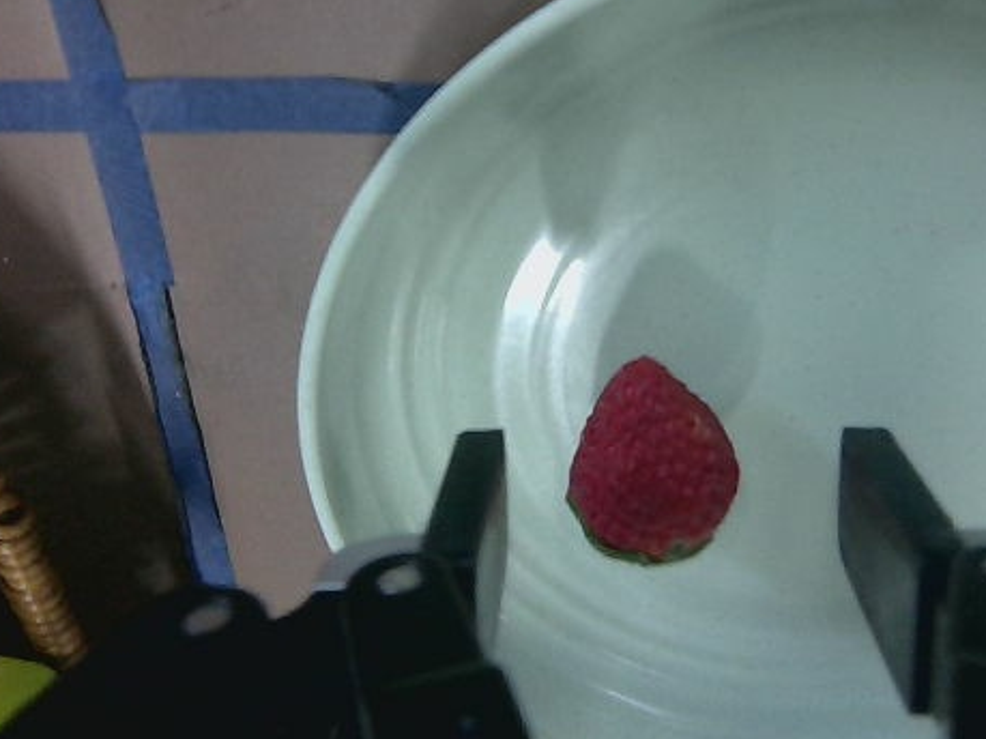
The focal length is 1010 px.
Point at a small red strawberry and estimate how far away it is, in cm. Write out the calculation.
Location: (656, 471)
Edge pixels: (612, 554), (693, 393)
Size in pixels = √((693 − 612)² + (554 − 393)²) = 180 px
Actual size ≈ 3.2 cm
Distance from the camera = focal length × actual size ÷ size in pixels = 1010 × 3.2 ÷ 180 = 18.0 cm
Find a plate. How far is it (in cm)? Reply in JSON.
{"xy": [903, 160], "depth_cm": 16.7}
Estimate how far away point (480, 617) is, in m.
0.12
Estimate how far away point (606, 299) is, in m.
0.18
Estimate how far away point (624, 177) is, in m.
0.17
